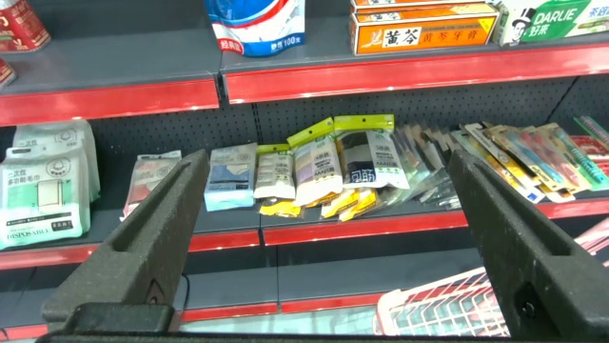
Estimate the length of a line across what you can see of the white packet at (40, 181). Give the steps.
Actual size ~ 23.5 cm
Edge pixels: (37, 146), (47, 240)
Apparent size = sqrt((47 - 37)**2 + (240 - 146)**2) = 95 px
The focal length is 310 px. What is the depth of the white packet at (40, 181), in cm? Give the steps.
Distance from the camera = focal length * actual size / apparent size = 310 * 23.5 / 95 = 76.7 cm
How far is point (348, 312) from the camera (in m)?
1.044
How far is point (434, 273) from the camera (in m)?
1.038
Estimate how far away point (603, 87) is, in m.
0.884
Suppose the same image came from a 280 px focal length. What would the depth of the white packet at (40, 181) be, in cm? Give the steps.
Distance from the camera = focal length * actual size / apparent size = 280 * 23.5 / 95 = 69.3 cm
